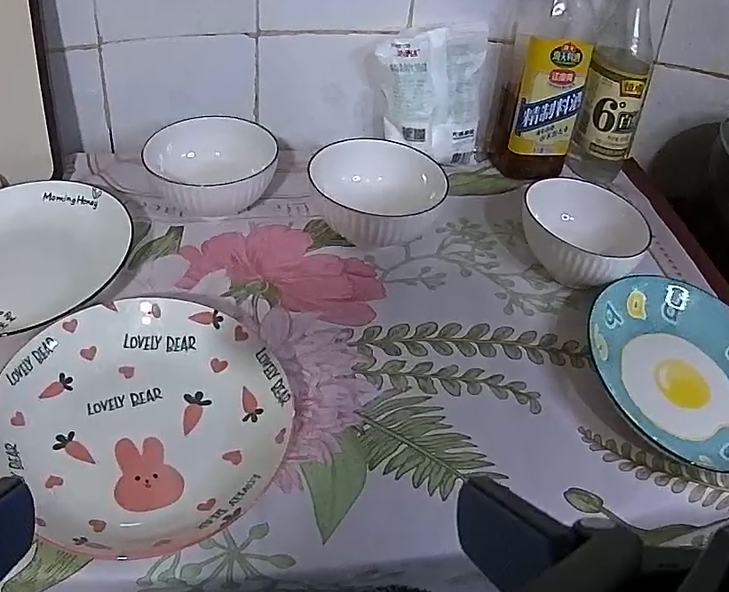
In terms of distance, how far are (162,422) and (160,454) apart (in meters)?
0.026

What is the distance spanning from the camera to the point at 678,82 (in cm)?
71.6

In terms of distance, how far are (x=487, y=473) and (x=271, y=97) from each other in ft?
1.402

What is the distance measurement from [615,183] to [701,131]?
0.597 ft

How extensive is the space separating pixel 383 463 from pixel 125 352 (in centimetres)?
19.8

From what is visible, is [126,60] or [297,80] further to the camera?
[297,80]

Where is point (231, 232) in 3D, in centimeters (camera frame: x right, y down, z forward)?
(-11.6, -5.7, 57.6)

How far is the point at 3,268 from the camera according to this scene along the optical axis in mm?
510

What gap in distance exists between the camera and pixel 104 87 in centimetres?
60.2

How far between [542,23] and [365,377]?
1.274 ft

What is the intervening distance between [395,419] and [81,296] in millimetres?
264

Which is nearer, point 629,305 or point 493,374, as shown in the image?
point 493,374

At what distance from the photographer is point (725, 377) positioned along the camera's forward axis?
0.512m

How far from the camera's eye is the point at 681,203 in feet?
2.446

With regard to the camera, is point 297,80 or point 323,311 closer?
point 323,311

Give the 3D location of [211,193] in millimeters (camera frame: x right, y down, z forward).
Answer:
(-124, -85, 531)

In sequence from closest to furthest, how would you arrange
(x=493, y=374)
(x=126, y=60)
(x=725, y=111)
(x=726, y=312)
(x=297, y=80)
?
(x=493, y=374)
(x=726, y=312)
(x=126, y=60)
(x=297, y=80)
(x=725, y=111)

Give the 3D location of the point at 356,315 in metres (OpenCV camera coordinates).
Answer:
(-0.006, 0.015, 0.520)

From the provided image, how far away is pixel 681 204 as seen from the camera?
2.446 ft

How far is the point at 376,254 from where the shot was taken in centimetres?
57.8

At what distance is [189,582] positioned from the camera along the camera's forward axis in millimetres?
348

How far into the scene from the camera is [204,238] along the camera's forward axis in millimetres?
567

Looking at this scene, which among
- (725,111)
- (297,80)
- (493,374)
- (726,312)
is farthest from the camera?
(725,111)
